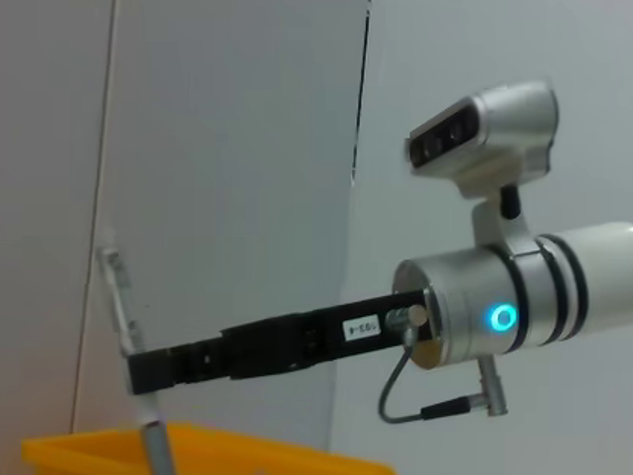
Input: Give the depth of the spot at pixel (90, 193) relative to the camera.
Output: 630 millimeters
Input: Distance, the spot at pixel (138, 456) to the spot at pixel (176, 14)?
Output: 328 millimeters
Input: I want to know how far the spot at pixel (368, 235) is from the camera.
Output: 991 millimeters
Input: Tell me whether the spot at pixel (138, 456) is closer to the camera than the spot at pixel (311, 20). (yes/no)
Output: yes
Input: Let me know the depth of the spot at pixel (207, 185).
Output: 754 millimeters
Input: distance camera the spot at pixel (85, 44)
Output: 617 millimeters
Input: Please report the distance between the lens and the spot at pixel (176, 14).
Output: 705 millimeters
